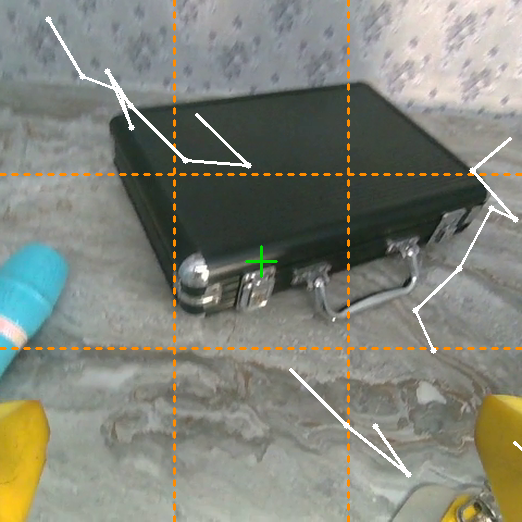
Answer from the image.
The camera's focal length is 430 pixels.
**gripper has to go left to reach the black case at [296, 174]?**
nope

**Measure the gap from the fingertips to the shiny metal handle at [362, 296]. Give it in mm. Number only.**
281

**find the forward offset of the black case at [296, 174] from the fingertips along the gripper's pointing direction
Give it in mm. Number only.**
280

